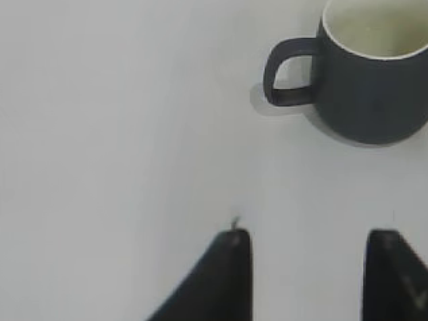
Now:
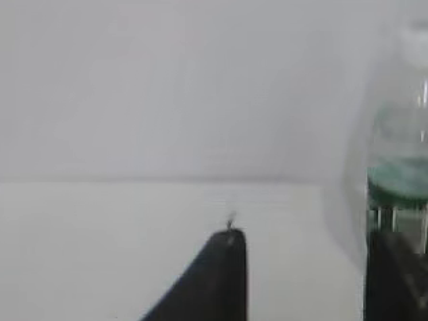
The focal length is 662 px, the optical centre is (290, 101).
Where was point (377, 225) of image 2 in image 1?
out of view
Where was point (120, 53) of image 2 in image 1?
out of view
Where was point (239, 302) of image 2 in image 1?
on the gripper
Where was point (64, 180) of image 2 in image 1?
out of view
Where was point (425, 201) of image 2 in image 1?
out of view
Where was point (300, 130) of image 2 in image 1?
out of view
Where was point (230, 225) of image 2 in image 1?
out of view
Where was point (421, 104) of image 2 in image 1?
out of view
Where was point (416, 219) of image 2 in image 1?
out of view
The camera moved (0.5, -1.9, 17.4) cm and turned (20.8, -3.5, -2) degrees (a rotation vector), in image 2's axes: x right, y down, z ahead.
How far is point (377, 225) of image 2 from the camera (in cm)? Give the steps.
Same point in image 1: out of view, so can't triangulate
Estimated depth ≈ 40.1 cm
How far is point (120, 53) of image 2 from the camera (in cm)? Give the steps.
Same point in image 1: out of view, so can't triangulate
Estimated depth ≈ 49.8 cm
